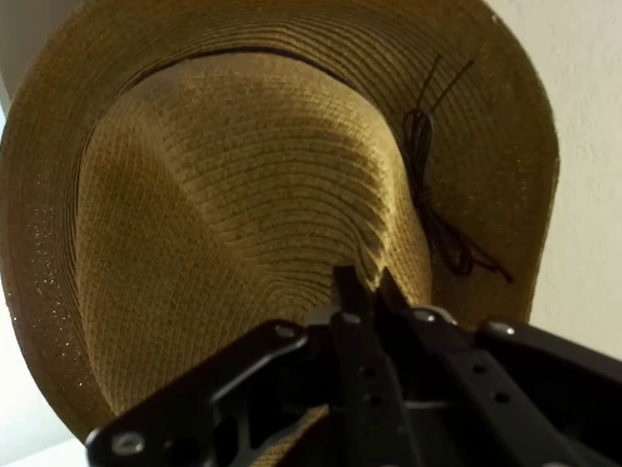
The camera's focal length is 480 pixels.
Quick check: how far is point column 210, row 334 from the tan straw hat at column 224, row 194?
5.5 centimetres
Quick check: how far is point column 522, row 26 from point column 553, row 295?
31.0 centimetres
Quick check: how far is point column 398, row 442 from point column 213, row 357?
4.8 centimetres
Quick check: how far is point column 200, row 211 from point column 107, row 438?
10.3 centimetres
